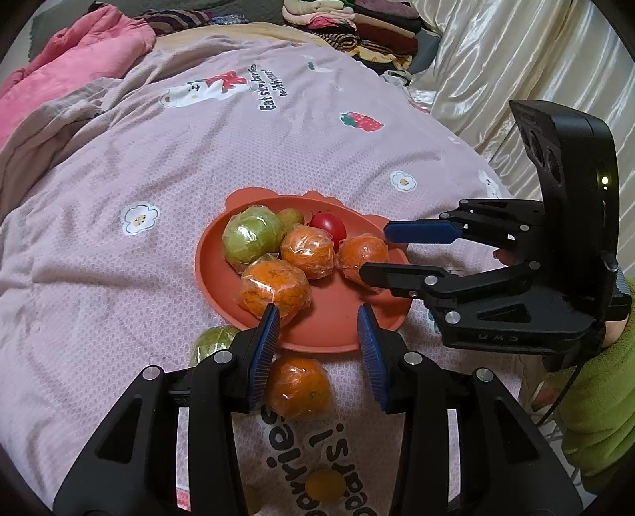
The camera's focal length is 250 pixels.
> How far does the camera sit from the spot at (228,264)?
16.9 cm.
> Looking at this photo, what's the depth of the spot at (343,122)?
31.5 cm.
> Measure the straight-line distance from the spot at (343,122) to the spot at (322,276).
25.4 cm.
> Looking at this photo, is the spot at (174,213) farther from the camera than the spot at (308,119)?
No.
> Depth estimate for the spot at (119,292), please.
13.6 cm.
